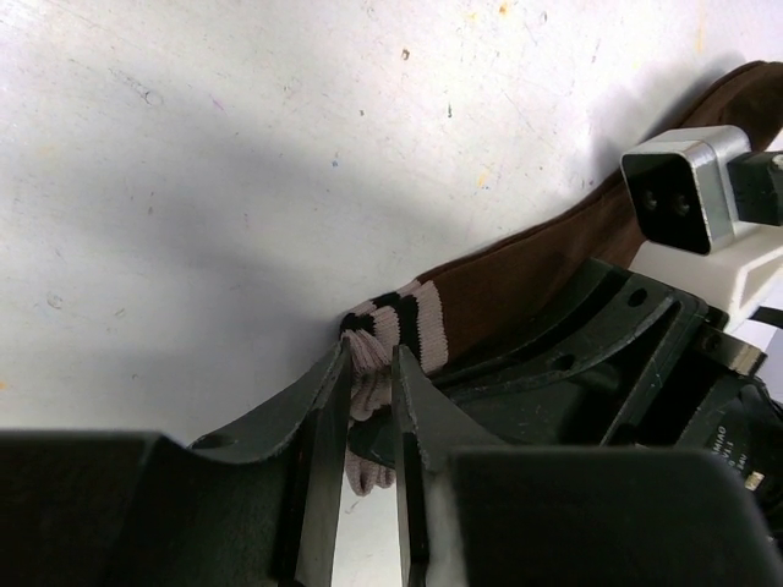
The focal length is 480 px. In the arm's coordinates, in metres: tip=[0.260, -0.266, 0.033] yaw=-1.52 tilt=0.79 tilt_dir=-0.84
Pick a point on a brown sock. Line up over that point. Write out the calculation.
Brown sock: pixel (474, 299)
Where the gripper would land: (330, 324)
Error right in the image ≈ 0.059 m
Error up in the image ≈ -0.002 m
Image right, in the arm's axes = (cos(yaw), sin(yaw)) = (cos(-1.52), sin(-1.52)) = (0.051, -0.999)
Image up, in the arm's axes = (-sin(yaw), cos(yaw)) = (0.999, 0.051)
Move = error right * image right + error up * image up = 0.059 * (0.051, -0.999) + (-0.002) * (0.999, 0.051) = (0.001, -0.059) m
Target = tip + move = (0.260, -0.266) + (0.001, -0.059) = (0.261, -0.325) m
Distance to move = sqrt(0.001^2 + (-0.059)^2) = 0.059 m
Lined up before the move (within 0.02 m)? 0.059 >= 0.02, so no
